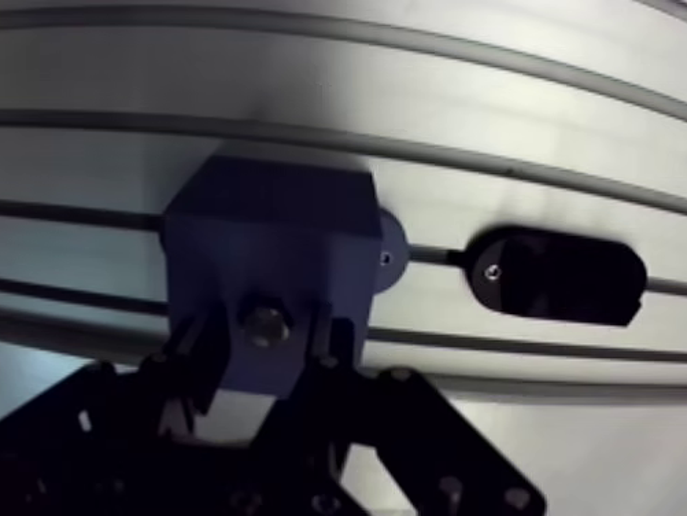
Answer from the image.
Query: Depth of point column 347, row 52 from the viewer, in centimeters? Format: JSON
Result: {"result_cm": 21.2}
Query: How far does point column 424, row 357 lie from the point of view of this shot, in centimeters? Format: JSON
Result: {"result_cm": 28.5}
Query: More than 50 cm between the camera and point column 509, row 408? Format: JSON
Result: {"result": false}
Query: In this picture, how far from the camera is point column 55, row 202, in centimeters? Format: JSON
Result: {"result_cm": 24.1}
